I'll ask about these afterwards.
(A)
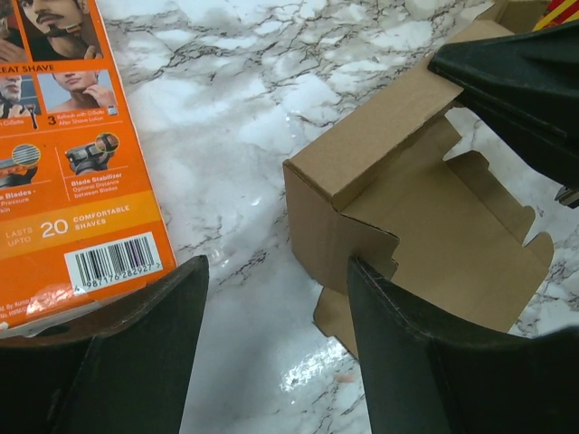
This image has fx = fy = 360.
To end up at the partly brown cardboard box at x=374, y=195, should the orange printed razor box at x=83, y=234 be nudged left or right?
right
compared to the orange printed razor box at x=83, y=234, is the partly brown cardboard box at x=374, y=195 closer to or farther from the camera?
farther
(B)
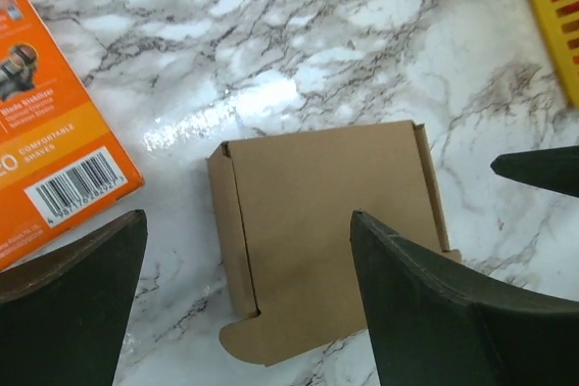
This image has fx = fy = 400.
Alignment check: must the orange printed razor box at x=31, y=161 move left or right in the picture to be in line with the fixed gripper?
right
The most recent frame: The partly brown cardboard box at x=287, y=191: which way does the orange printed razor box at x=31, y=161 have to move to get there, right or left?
right
